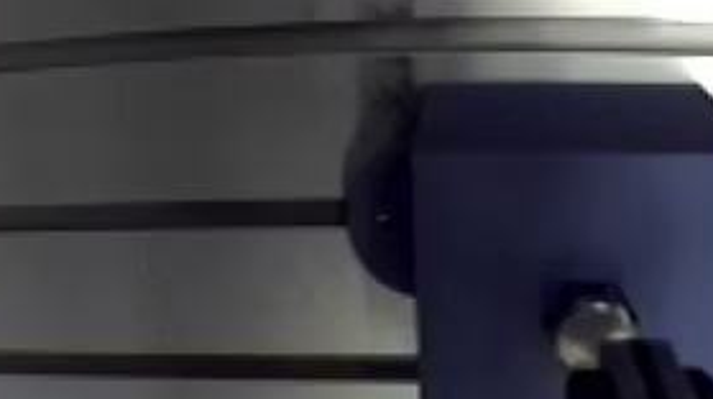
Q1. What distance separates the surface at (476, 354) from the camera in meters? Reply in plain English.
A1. 0.209 m, roughly.

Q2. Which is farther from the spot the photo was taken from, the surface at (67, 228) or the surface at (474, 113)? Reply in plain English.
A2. It would be the surface at (67, 228).

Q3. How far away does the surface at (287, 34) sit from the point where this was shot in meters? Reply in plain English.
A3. Its depth is about 0.272 m.

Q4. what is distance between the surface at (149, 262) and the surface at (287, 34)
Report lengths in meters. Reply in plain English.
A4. Close to 0.080 m.

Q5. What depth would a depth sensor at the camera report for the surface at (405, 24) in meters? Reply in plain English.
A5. Close to 0.265 m.

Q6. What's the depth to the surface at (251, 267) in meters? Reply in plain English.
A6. 0.288 m.

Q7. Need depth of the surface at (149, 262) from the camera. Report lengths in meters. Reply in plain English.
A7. I'd estimate 0.291 m.

